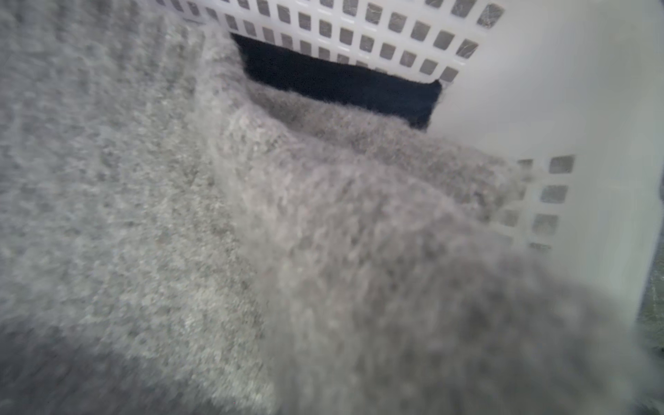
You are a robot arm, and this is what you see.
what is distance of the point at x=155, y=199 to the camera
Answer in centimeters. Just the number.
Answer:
9.2
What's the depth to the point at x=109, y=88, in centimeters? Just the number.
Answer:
7.9
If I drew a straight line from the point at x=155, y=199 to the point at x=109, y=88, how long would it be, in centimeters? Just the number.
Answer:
3.8
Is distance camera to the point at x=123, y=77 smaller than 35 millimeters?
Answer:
no
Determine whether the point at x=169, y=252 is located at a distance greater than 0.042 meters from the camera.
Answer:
yes
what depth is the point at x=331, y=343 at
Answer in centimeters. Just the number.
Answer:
6.8
